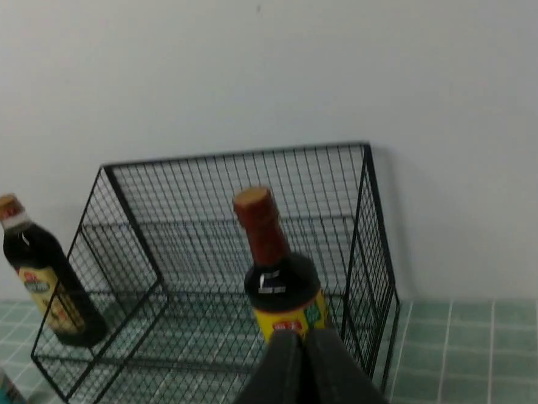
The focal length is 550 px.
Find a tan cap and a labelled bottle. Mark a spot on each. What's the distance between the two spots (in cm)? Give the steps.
Tan cap: pixel (5, 206), depth ≈ 66.0 cm
Labelled bottle: pixel (34, 256), depth ≈ 68.3 cm
Difference across the image ≈ 6.5 cm
Depth difference = 68.3 - 66.0 = 2.3 cm
Distance = √(difference across the image² + depth difference²) = √(6.5² + 2.3²) = 6.9 cm
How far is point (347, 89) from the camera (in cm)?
57.3
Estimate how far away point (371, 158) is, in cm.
60.2
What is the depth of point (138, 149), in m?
0.701
